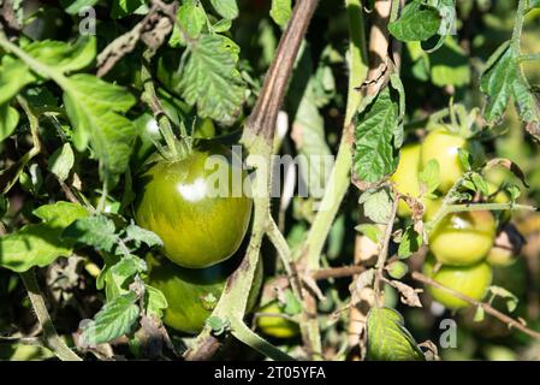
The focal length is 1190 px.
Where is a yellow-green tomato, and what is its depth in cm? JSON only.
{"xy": [196, 205], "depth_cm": 63.8}
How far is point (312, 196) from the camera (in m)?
0.799
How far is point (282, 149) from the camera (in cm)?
81.3
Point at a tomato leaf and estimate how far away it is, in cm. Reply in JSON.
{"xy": [101, 122], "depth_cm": 54.3}
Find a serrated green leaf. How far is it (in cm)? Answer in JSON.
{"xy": [309, 128], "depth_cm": 81.0}
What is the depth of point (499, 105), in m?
0.635
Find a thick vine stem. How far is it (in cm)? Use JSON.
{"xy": [46, 319], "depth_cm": 63.3}
